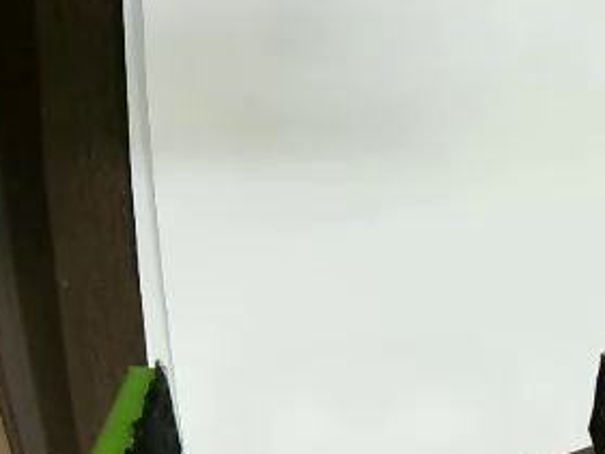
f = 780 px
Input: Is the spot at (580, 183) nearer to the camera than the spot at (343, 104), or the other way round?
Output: The spot at (343, 104)
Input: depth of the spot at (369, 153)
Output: About 0.210 m
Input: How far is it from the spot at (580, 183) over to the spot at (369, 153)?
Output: About 0.079 m
